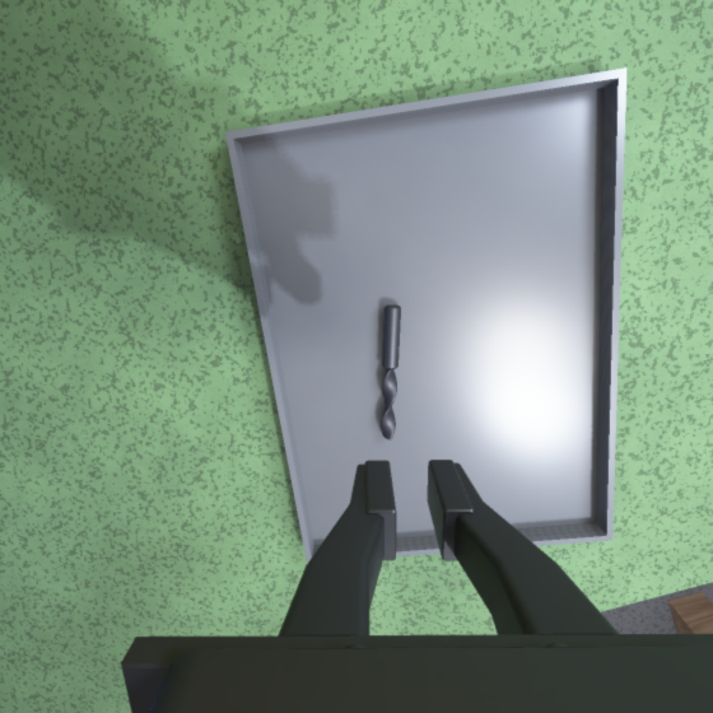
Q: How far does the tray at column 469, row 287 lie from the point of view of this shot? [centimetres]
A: It's 23.4 cm away.
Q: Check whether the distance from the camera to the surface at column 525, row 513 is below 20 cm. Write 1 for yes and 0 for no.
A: 0
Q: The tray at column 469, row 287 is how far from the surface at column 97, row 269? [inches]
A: ~8.5 in
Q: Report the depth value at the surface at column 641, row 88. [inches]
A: Close to 8.2 in.
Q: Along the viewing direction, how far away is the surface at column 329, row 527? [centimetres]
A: Depth: 27.9 cm.
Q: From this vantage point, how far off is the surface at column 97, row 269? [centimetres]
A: Its depth is about 24.4 cm.
